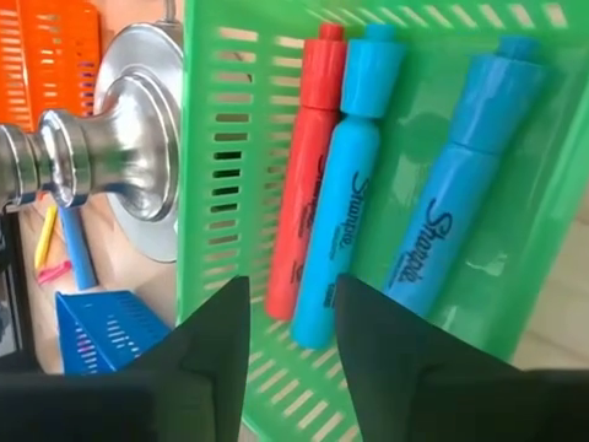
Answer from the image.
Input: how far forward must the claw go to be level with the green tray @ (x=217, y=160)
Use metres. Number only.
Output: 0.055
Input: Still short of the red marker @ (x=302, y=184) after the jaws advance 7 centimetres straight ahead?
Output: no
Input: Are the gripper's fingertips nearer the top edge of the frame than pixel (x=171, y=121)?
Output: no
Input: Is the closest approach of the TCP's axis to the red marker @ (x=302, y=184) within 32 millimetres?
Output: yes
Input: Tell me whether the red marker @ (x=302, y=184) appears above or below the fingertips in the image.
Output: above
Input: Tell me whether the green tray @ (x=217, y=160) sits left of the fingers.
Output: yes
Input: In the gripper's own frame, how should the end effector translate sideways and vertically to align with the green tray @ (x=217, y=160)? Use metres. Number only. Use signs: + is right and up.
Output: (-0.025, 0.025)
